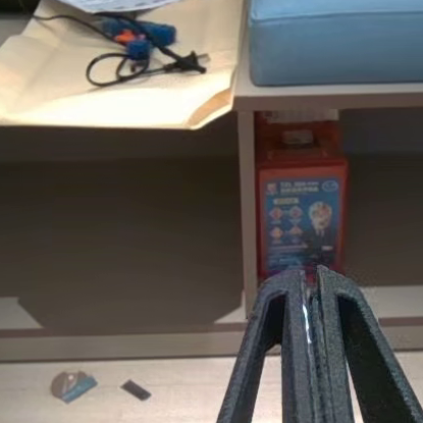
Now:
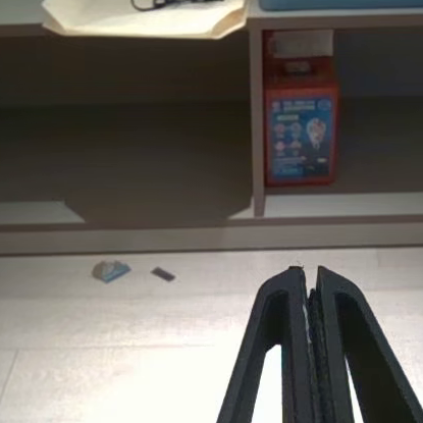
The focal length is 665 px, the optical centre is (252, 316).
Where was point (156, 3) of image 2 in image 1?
[120, 75]
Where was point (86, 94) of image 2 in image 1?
[50, 153]
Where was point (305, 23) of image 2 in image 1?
[306, 104]
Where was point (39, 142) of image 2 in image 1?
out of view
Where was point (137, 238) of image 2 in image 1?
[105, 343]
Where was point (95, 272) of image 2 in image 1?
[53, 388]
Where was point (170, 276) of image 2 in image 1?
[144, 393]
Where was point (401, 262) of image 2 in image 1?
[422, 372]
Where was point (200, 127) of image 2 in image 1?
[182, 196]
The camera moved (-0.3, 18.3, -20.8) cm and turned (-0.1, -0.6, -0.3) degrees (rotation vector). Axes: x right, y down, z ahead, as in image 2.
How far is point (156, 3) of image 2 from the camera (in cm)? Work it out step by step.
Match in image 1: (120, 75)
Lens distortion: small
Without the rotation = (120, 75) rotated by (0.1, 0.6, 0.3) degrees = (128, 74)
Shift in y = 74 - 3 = 71 px
Pixels from centre = 74 - 316 = -242 px
Depth = (focal length × move down - pixels from centre × move ahead) / shift = (665 × 18.3 - (-242) × (-20.8)) / 71 = (12169.5 - 5033.6) / 71 = 7135.9 / 71 = 100.5 cm
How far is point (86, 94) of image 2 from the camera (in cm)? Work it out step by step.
Match in image 1: (50, 153)
Lens distortion: small
Without the rotation = (50, 153) rotated by (0.1, 0.6, 0.3) degrees = (58, 151)
Shift in y = 151 - 94 = 57 px
Pixels from centre = 151 - 316 = -165 px
Depth = (focal length × move down - pixels from centre × move ahead) / shift = (665 × 18.3 - (-165) × (-20.8)) / 57 = (12169.5 - 3432) / 57 = 8737.5 / 57 = 153.3 cm
